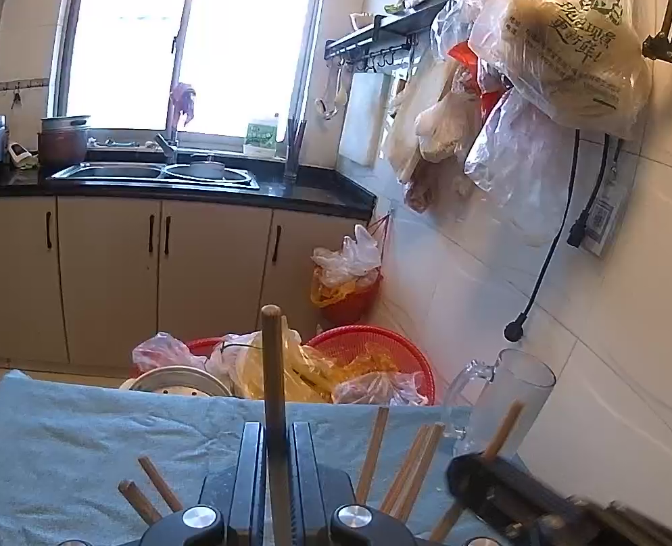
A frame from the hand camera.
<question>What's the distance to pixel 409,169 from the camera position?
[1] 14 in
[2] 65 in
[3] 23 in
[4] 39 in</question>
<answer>[4]</answer>
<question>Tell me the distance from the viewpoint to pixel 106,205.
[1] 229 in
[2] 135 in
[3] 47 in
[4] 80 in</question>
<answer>[3]</answer>
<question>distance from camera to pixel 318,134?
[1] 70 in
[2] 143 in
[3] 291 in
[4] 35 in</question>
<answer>[1]</answer>
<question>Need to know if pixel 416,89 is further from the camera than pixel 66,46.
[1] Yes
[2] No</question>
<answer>[2]</answer>
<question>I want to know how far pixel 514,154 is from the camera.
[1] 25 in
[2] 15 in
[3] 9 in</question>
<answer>[1]</answer>
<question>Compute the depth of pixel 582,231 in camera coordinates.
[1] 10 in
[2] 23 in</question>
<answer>[2]</answer>
